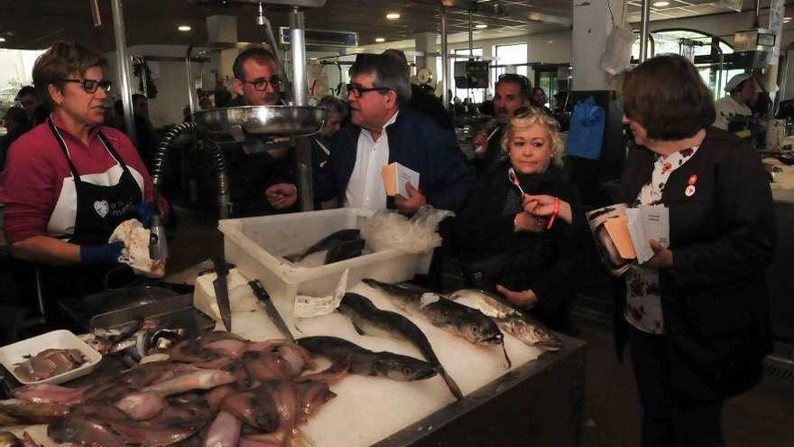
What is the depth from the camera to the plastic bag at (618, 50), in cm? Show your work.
Opposite edges: (623, 25), (613, 76)
Physical size across the view ≈ 41.6 cm
Size in the image = √((623 - 613)² + (76 - 25)²) = 52 px
Focal length ≈ 560 px
Depth = focal length · physical size / size in the image = 560 · 41.6 / 52 = 448.0 cm
